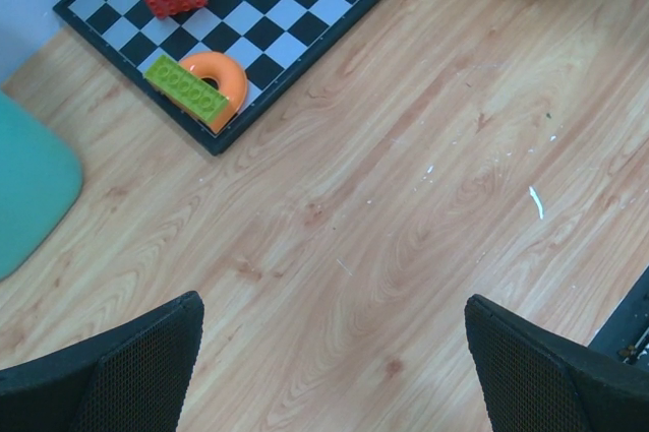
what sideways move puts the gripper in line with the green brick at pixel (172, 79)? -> Taken left-right from the claw, the green brick at pixel (172, 79) is located 17.5 cm to the left.
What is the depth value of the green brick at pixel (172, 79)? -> The green brick at pixel (172, 79) is at a depth of 45.6 cm.
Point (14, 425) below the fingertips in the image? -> Yes.
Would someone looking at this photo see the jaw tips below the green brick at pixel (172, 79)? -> Yes.
